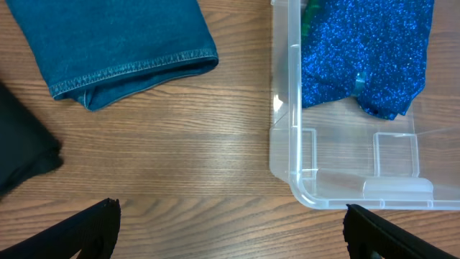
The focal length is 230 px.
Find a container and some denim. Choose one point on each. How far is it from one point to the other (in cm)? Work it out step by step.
Container: pixel (350, 157), depth ≈ 36.2 cm
Denim: pixel (113, 47), depth ≈ 28.4 cm
Gap in the image plane ≈ 36.0 cm
Depth gap = 36.2 - 28.4 = 7.8 cm
Straight-line distance = √(gap in the image plane² + depth gap²) = √(36.0² + 7.8²) = 36.8 cm
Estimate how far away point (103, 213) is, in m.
0.084
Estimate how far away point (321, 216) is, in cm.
34.5
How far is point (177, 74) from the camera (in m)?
0.331
